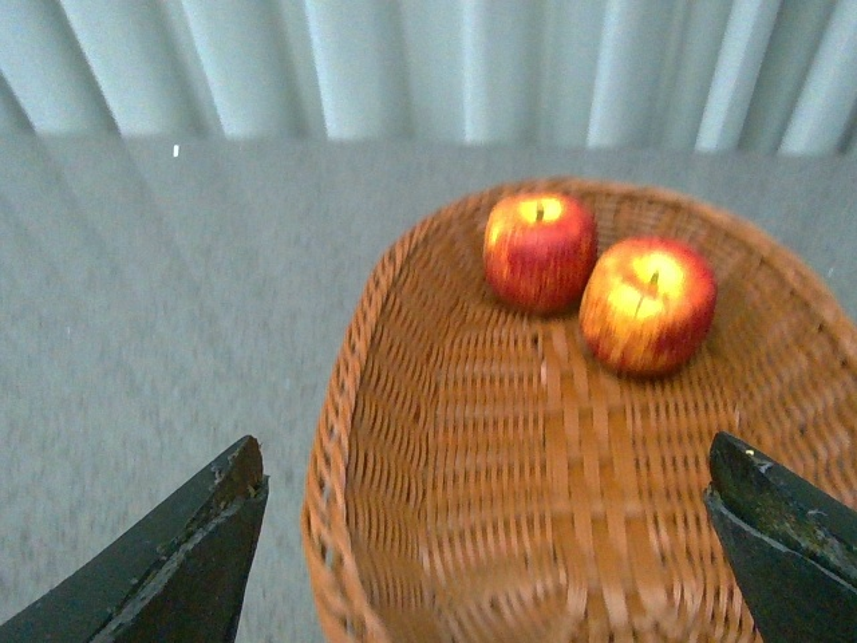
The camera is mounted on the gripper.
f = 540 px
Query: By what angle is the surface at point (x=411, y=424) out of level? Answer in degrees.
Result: roughly 56 deg
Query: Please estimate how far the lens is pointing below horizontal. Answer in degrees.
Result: roughly 41 deg
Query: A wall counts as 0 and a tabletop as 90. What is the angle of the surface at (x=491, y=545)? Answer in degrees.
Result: roughly 84 deg
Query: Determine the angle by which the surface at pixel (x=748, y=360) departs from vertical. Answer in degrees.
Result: roughly 28 deg
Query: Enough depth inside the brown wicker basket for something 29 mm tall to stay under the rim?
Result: yep
